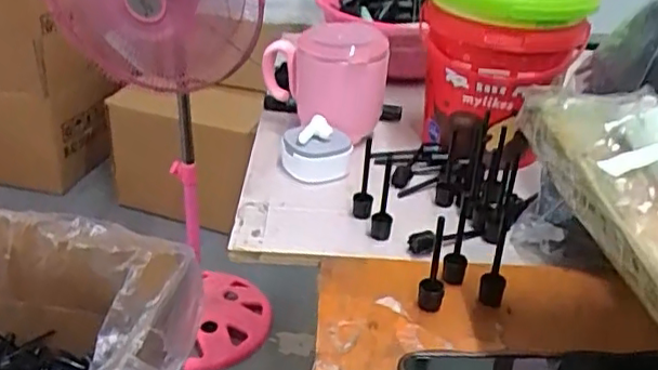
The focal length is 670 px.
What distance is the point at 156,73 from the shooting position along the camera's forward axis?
1.13 m

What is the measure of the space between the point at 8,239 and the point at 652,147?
0.91 m

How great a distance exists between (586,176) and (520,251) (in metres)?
0.21

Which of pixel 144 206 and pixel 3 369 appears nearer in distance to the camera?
pixel 3 369

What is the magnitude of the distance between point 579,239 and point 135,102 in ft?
4.60

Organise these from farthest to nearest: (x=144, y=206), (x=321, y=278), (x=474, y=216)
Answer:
(x=144, y=206), (x=474, y=216), (x=321, y=278)

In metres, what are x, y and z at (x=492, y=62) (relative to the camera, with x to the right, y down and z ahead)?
(0.126, -0.094, 0.513)

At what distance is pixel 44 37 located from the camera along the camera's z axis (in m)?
1.68

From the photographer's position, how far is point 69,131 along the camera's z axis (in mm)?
1823

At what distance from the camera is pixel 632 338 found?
0.38 metres

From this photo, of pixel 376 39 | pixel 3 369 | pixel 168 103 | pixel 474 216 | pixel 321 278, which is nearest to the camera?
pixel 321 278

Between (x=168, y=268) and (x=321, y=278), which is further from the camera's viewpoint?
(x=168, y=268)

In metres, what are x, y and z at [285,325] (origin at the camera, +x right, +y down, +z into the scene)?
(-0.102, 0.325, 1.549)

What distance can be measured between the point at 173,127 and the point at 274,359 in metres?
0.60

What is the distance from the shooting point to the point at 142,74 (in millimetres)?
1120

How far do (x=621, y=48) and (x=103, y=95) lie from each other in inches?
58.80

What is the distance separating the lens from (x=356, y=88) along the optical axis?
558 mm

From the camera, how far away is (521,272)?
0.44m

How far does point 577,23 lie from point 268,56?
0.848 ft

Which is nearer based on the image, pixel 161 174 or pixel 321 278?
pixel 321 278

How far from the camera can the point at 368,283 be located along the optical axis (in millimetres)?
426

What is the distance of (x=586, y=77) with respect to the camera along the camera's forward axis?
19.61 inches

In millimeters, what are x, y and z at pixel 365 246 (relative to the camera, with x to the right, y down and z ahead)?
(25, 43, 465)
